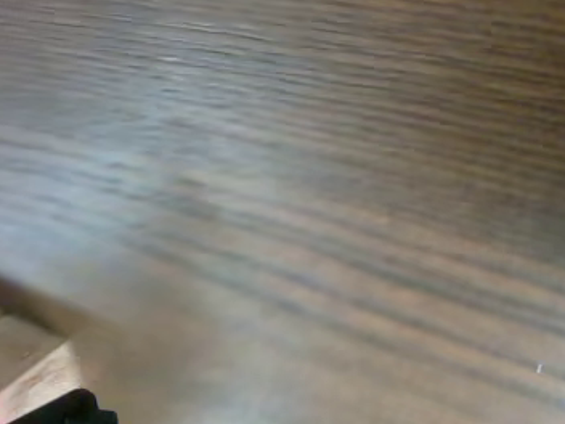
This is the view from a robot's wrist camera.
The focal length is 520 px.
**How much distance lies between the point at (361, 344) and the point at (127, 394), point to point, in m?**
My estimate is 0.107 m.

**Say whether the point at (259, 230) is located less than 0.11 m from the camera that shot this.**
nope

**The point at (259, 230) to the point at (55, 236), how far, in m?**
0.077 m or so.

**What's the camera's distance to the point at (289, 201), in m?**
It's about 0.126 m away.

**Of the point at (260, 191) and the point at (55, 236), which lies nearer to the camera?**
It looks like the point at (260, 191) is nearer.

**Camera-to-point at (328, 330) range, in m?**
It's 0.138 m away.

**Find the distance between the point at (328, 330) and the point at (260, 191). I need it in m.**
Just about 0.041 m.

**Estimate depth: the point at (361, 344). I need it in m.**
0.135 m.

